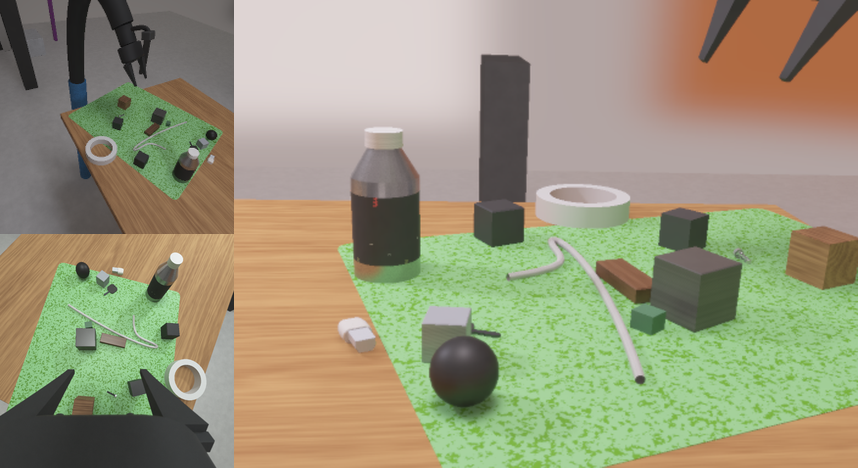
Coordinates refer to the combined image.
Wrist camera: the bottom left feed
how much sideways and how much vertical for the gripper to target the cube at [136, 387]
Depth aside, aligning with the cube at [136, 387] needs a move of 6.0 centimeters to the right and 11.1 centimeters down.

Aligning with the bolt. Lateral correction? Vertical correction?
Lining up the fingers on the bolt means moving them 0.1 centimeters to the right and 13.8 centimeters down.

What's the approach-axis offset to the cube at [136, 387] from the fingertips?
Along the gripper's pointing direction, the cube at [136, 387] lies ahead of the fingertips by 11.0 centimeters.

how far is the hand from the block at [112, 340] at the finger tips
From the end effector fingertips to the block at [112, 340] it is 18.7 centimeters.

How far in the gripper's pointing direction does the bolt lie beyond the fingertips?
The bolt lies ahead of the gripper tips, along the gripper axis, by 12.0 centimeters.

